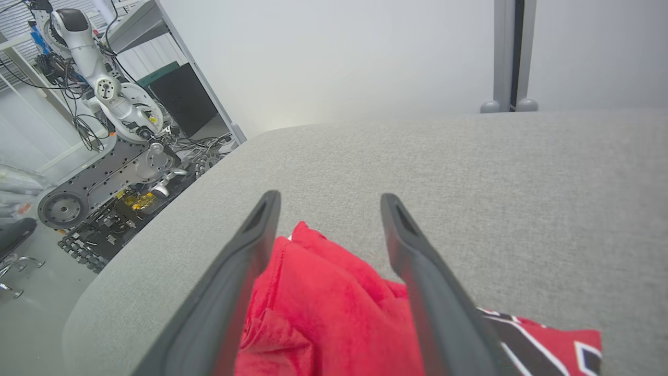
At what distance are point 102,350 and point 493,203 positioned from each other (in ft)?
1.329

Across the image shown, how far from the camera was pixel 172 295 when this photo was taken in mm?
262

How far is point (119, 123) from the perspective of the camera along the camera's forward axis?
2.902ft

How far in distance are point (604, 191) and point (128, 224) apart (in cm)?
113.6

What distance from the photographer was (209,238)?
1.028 ft

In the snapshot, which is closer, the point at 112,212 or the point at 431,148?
the point at 431,148

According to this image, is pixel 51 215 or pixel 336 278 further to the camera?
pixel 51 215

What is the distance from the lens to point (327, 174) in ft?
1.082

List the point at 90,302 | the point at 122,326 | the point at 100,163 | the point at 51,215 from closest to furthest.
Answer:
the point at 122,326
the point at 90,302
the point at 51,215
the point at 100,163

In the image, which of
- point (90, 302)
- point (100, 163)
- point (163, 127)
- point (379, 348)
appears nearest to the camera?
point (379, 348)

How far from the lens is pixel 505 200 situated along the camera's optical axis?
0.212 meters

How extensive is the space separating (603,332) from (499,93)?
0.564m

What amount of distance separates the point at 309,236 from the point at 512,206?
6.64 inches

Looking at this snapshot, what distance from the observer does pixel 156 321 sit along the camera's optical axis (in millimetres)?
246

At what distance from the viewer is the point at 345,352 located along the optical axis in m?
0.129

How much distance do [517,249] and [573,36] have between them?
19.85 inches

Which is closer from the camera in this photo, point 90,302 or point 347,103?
point 90,302

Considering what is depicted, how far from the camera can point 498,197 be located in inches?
8.56

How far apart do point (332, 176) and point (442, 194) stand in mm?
135

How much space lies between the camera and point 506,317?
0.146 m

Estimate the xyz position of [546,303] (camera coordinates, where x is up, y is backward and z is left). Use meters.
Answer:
(-0.071, -0.148, -0.129)

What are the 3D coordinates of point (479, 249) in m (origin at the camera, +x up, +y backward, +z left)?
(-0.048, -0.187, -0.109)

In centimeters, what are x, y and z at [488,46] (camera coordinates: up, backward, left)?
(28.3, -51.2, -31.9)
